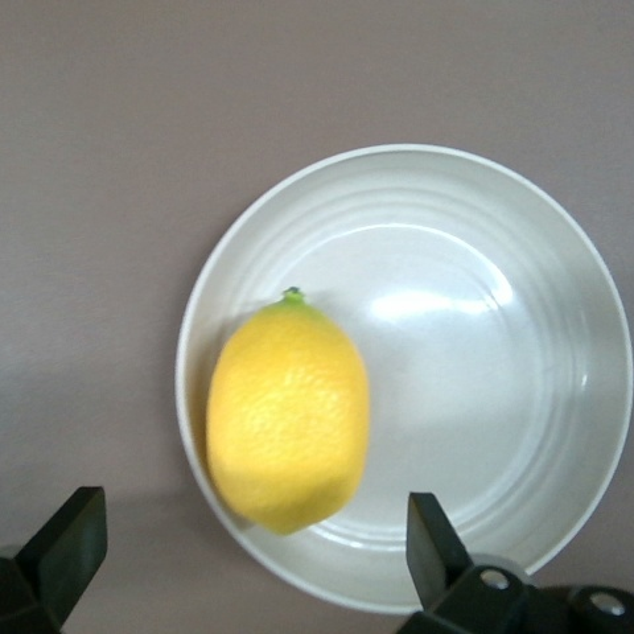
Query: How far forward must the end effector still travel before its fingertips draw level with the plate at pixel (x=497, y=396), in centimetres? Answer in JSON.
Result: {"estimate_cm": 7.5}
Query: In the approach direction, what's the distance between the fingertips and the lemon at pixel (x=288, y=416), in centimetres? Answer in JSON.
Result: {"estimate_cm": 1.2}
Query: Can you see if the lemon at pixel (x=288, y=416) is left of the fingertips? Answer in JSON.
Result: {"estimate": false}
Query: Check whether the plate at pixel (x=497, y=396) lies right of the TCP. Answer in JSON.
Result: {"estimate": true}
